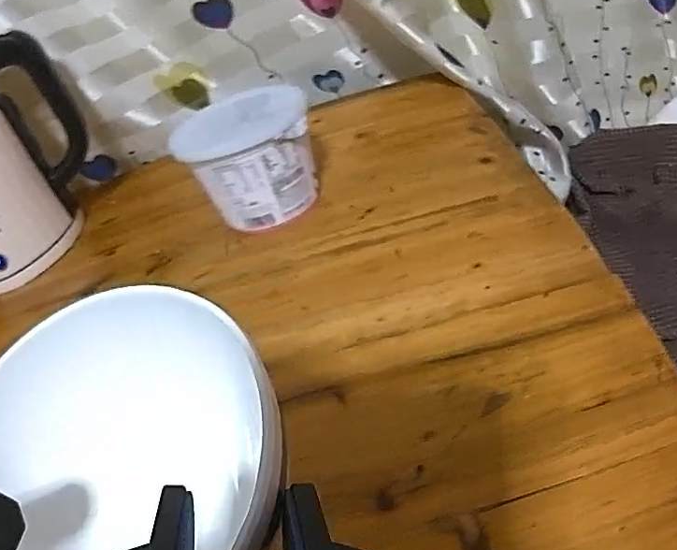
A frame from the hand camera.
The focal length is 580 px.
Of the surface at column 632, row 392 and the surface at column 144, row 355, the more remote from the camera is the surface at column 632, row 392.
The segment joining the surface at column 412, row 21 and the surface at column 632, row 392 has a length of 43.2 cm.
The distance between the camera and the surface at column 128, row 112 comes out to 62.6 cm.
Depth-wise, of the surface at column 459, row 495 and the surface at column 412, row 21, the nearer is the surface at column 459, row 495.
The distance between the lens and the surface at column 614, row 75 is 72.9 cm.
The surface at column 128, row 112 and the surface at column 459, row 495 sit about 56.0 cm from each other.
The distance from the camera to the surface at column 435, row 299 is 36.4 cm.
